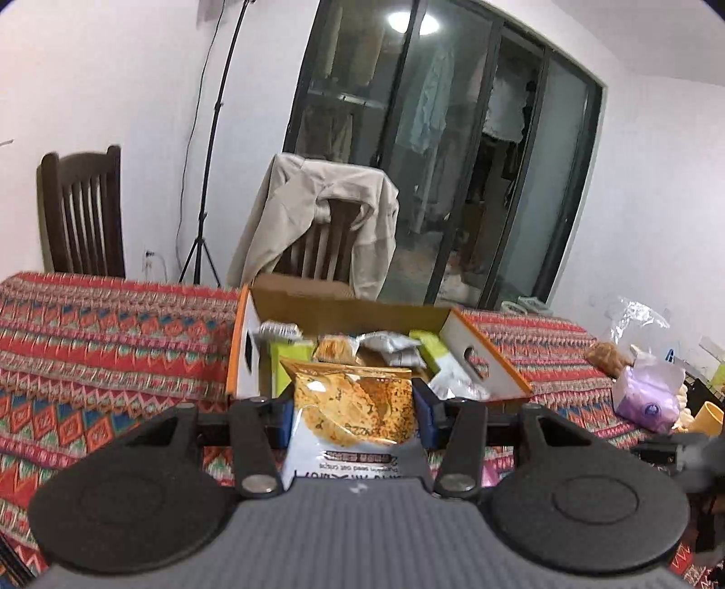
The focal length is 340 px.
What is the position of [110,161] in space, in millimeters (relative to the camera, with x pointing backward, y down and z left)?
(-726, -412, 729)

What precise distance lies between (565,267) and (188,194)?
9.094 feet

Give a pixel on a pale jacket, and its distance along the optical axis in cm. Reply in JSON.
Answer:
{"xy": [319, 214], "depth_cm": 118.4}

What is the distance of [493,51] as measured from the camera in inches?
65.80

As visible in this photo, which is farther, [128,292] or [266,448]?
[128,292]

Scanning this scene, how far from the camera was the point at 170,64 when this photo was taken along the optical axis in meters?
0.92

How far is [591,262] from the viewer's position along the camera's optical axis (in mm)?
2269

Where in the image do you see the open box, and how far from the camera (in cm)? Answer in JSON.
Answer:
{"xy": [281, 308], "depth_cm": 46.3}

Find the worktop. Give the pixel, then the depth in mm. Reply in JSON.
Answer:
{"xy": [113, 326], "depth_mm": 380}

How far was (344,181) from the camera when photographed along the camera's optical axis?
115.8cm

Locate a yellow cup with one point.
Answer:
[709, 419]

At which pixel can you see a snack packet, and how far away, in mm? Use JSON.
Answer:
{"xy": [351, 408], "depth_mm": 128}

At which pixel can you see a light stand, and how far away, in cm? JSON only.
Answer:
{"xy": [204, 181], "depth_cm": 145.0}

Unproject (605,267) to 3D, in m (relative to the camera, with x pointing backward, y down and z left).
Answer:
(-2.168, -0.275, -1.950)

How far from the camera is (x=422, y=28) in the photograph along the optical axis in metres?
1.59

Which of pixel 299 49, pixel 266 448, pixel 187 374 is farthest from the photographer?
pixel 299 49

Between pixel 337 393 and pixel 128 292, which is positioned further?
pixel 128 292

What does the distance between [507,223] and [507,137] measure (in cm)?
96.5

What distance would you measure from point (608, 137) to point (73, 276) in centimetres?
326.2

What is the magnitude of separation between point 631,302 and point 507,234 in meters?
1.84

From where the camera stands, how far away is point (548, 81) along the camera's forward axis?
71.78 inches

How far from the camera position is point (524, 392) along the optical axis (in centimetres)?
35.1

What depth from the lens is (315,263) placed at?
127.9 centimetres
